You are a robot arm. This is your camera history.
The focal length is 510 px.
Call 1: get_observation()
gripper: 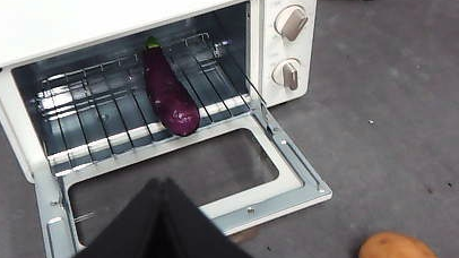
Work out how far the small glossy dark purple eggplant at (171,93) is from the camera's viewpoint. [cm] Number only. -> 55.5
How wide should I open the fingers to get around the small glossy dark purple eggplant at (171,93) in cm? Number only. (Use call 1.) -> 3.9
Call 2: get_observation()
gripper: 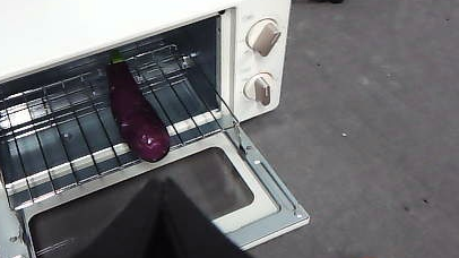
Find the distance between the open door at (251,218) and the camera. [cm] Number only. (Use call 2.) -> 50.5
